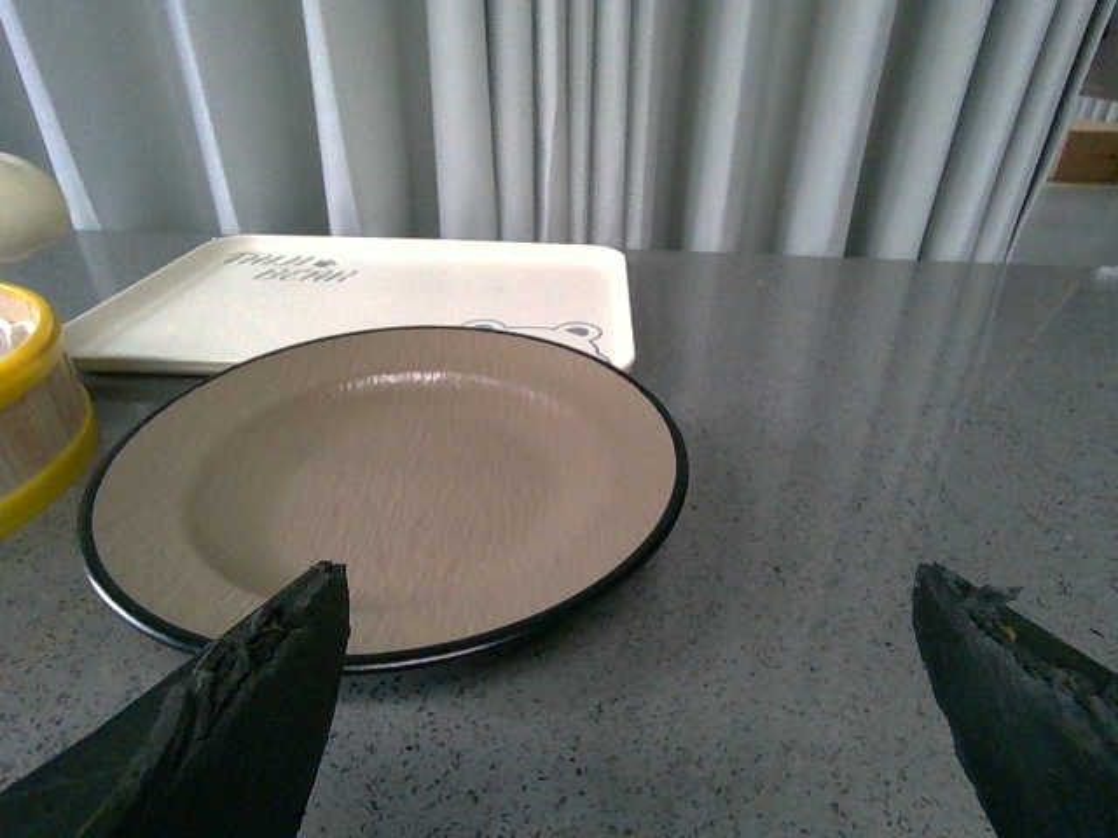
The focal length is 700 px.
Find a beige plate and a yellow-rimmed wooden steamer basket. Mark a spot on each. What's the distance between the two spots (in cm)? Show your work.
Beige plate: pixel (486, 475), depth ≈ 30.8 cm
Yellow-rimmed wooden steamer basket: pixel (48, 426), depth ≈ 31.9 cm
Gap across the image ≈ 20.6 cm
Depth gap = 31.9 − 30.8 = 1.1 cm
Straight-line distance = √(gap across the image² + depth gap²) = √(20.6² + 1.1²) = 20.6 cm
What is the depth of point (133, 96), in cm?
67.4
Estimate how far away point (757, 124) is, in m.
0.65
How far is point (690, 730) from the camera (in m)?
0.22
